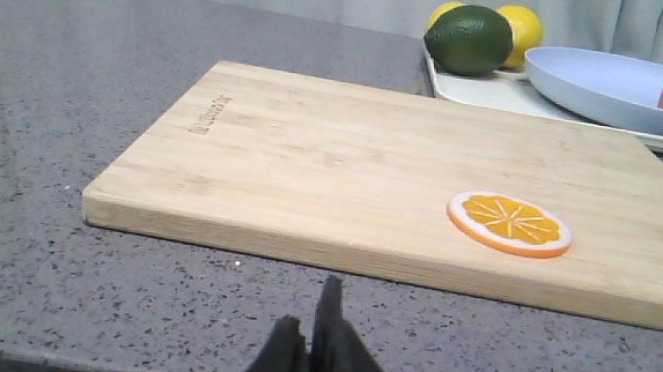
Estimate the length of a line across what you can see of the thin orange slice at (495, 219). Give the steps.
Real span ≈ 5.8 cm
Edge pixels: (447, 204), (569, 244)
Apparent span = √((569 − 447)² + (244 − 204)²) = 128 px
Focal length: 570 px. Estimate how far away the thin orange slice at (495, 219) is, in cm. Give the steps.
Depth = focal length × real span ÷ apparent span = 570 × 5.8 ÷ 128 = 25.8 cm
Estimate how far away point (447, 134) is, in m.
0.381
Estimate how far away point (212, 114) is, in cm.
34.8
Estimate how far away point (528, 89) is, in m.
0.581
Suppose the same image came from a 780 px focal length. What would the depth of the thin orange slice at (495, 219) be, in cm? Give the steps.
Depth = focal length × real span ÷ apparent span = 780 × 5.8 ÷ 128 = 35.3 cm
